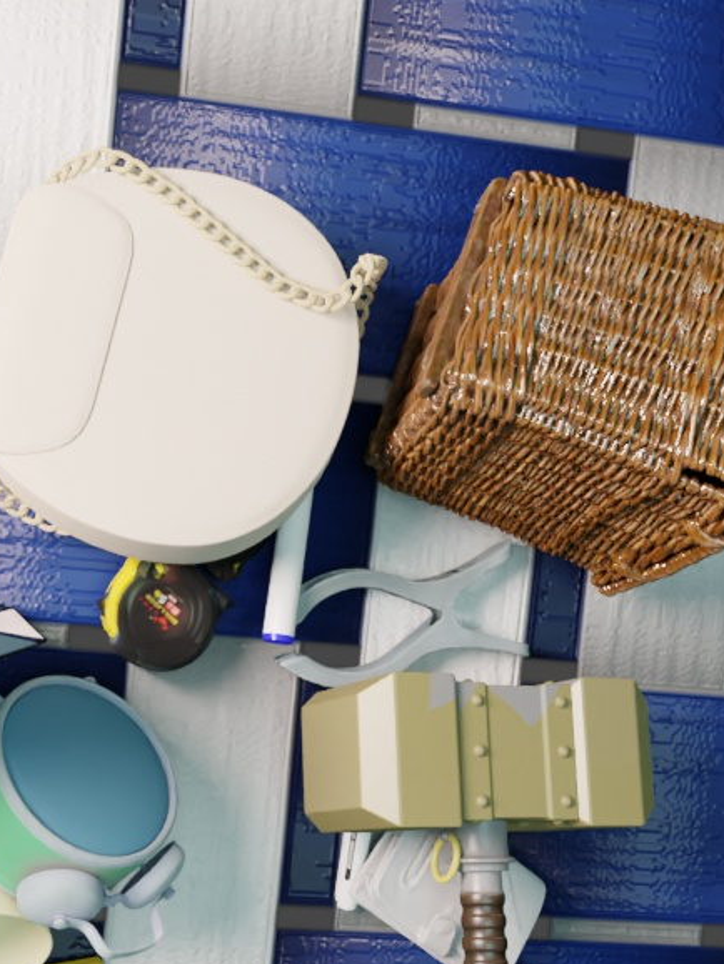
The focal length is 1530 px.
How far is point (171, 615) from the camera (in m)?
0.89
